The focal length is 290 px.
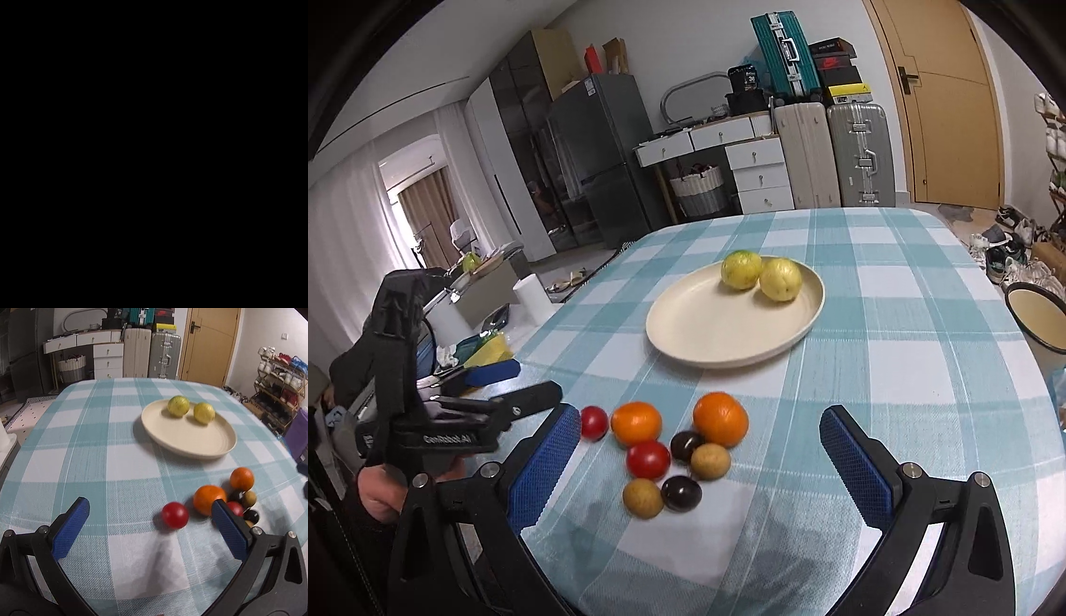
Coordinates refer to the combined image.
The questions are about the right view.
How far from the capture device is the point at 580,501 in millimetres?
200

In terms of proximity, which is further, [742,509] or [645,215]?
[645,215]

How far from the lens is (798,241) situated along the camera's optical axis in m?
0.463

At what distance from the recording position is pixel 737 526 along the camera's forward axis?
16.0 cm

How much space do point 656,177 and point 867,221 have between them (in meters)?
2.082

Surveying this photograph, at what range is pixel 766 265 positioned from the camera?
1.051 feet

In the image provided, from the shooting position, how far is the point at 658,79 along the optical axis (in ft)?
5.776

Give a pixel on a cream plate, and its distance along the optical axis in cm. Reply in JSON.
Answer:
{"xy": [715, 332], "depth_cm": 32.5}

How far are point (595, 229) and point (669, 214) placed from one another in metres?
0.901

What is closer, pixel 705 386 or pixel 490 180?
pixel 705 386

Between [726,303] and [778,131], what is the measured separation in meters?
1.577

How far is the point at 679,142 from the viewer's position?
5.415 ft

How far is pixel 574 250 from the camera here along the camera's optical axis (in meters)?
3.043

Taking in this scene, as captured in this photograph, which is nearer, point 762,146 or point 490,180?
point 762,146

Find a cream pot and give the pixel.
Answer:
(1038, 317)

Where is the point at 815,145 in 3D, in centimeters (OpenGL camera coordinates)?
(64.8, 103.9, -133.1)

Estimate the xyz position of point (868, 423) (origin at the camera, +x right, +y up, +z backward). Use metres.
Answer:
(0.129, -0.073, -0.188)

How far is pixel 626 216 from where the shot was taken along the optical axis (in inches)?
88.60

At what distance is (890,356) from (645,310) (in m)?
0.322
